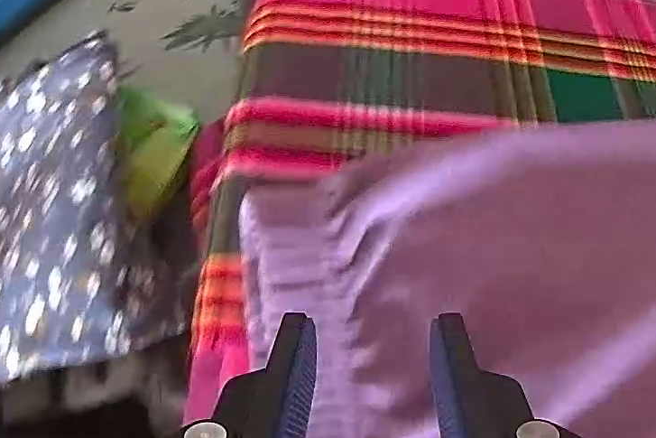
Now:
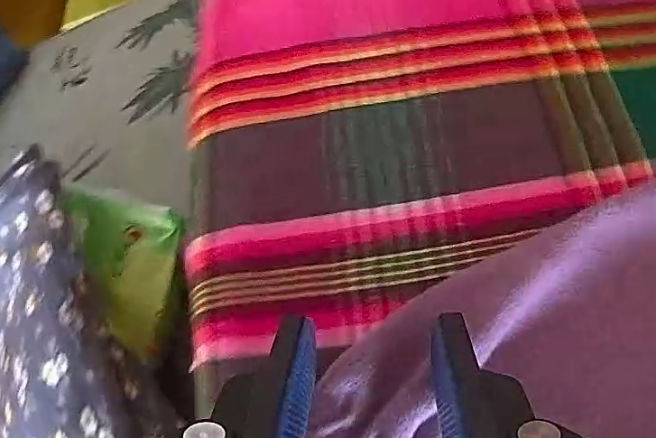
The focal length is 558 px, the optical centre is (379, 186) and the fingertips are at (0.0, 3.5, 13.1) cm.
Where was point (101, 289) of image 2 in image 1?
[124, 153]
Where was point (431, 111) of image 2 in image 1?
[417, 62]
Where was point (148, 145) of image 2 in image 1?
[177, 71]
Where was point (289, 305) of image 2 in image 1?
[297, 154]
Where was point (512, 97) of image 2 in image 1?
[472, 66]
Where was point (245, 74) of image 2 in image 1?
[296, 11]
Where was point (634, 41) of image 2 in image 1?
[568, 55]
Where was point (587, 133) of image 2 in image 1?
[519, 98]
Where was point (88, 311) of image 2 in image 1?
[117, 159]
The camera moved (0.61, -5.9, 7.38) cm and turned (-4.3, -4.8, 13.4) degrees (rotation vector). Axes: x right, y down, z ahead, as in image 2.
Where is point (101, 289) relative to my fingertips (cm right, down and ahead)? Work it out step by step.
Same point in image 1: (124, 153)
Lens distortion: significant, but it mostly cancels in the depth
Corrected for the turn = (124, 153) rotated by (4.3, 4.8, -13.4) degrees = (172, 166)
Shift in y = 166 - 289 = -123 px
Pixels from centre = 166 - 186 = -20 px
Depth = (focal length * move down - pixels from centre * move ahead) / shift = (558 * (-5.9) - (-20) * 7.38) / (-123) = (-3292.2 - (-147.6)) / (-123) = -3144.6 / (-123) = 25.6 cm
Right of the camera ≈ -14.2 cm
Down from the camera ≈ 5.2 cm
From the fingertips = (right, down, depth) - fingertips = (-14.2, 5.2, 25.6) - (0.0, 3.5, 13.1) = (-14.2, 1.7, 12.5) cm
Between the fingers? no
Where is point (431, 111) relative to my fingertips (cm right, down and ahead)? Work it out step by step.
Same point in image 1: (417, 62)
Lens distortion: small
Corrected for the turn = (417, 62) rotated by (4.3, 4.8, -13.4) degrees = (429, 5)
Shift in y = 5 - 111 = -106 px
Pixels from centre = 5 - 186 = -181 px
Depth = (focal length * move down - pixels from centre * move ahead) / shift = (558 * (-5.9) - (-181) * 7.38) / (-106) = (-3292.2 - (-1335.78)) / (-106) = -1956.42 / (-106) = 18.5 cm
Right of the camera = (x - centre x) * depth / focal length = (431 - 379) * 18.5 / 558 = 1.7 cm
Down from the camera = (y - centre y) * depth / focal length = (111 - 186) * 18.5 / 558 = -2.5 cm
From the fingertips = (right, down, depth) - fingertips = (1.7, -2.5, 18.5) - (0.0, 3.5, 13.1) = (1.7, -6.0, 5.4) cm
Between the fingers? no
